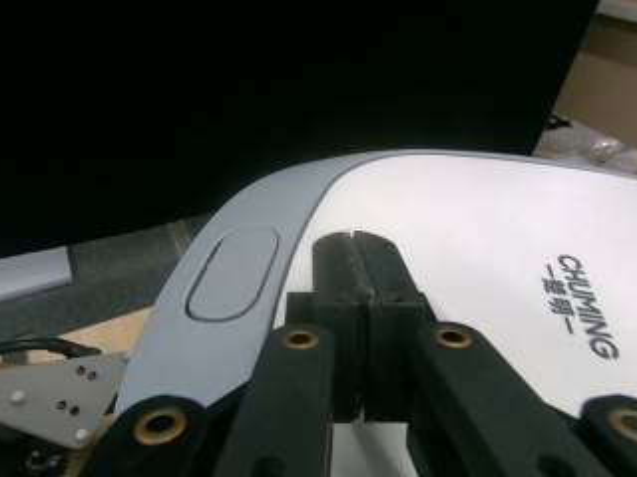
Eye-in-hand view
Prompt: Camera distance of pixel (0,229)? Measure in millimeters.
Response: 1136 mm

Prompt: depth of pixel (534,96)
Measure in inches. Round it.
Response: 50 in

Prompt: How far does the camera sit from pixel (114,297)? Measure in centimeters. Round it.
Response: 126 cm

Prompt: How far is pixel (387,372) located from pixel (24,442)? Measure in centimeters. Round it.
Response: 25 cm

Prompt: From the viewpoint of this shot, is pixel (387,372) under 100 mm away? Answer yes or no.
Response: yes

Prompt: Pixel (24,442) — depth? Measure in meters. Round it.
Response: 0.23 m

